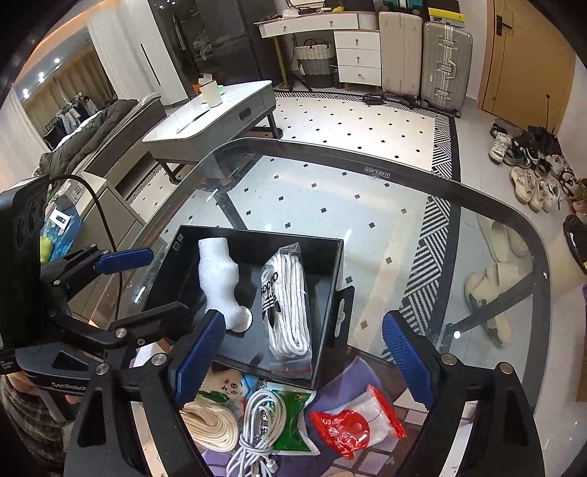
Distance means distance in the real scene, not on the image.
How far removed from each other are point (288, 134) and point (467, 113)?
144.1 cm

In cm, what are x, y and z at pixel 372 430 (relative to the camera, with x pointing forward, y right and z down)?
(14.3, 5.8, 15.0)

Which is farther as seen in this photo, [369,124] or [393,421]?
[369,124]

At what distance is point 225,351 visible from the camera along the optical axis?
21.4 cm

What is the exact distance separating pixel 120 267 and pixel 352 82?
1892 mm

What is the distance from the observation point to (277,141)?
0.41 m

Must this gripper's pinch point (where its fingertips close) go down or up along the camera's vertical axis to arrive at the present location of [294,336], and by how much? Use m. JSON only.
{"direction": "down", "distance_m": 0.026}

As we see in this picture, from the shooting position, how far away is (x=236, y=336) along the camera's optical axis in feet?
0.72

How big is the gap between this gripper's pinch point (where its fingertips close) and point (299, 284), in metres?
0.07

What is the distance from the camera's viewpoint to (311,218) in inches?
13.28

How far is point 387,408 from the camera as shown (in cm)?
15.4

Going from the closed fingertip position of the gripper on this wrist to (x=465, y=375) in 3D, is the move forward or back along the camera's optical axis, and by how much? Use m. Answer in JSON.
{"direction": "back", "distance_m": 0.072}

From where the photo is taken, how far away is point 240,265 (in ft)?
0.87

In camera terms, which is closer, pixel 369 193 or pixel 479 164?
pixel 369 193

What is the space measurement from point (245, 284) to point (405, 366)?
20.4 cm

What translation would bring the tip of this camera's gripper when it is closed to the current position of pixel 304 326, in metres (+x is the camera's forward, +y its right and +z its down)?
(0.042, -0.001, 0.019)

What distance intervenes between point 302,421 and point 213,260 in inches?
6.75

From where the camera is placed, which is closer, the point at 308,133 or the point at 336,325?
the point at 336,325

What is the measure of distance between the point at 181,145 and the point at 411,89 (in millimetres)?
1541

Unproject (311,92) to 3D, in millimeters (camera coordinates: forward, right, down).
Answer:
(1526, 58, -1348)

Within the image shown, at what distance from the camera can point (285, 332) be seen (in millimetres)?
167

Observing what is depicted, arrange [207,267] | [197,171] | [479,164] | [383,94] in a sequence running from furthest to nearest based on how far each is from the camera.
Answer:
[383,94], [479,164], [197,171], [207,267]

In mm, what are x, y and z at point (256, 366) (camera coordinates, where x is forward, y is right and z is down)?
(203, -48, 111)

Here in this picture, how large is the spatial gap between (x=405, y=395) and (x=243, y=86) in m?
1.38

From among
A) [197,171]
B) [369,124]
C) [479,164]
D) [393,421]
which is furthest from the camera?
[369,124]

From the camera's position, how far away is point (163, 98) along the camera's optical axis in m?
2.21

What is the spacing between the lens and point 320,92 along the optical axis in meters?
1.50
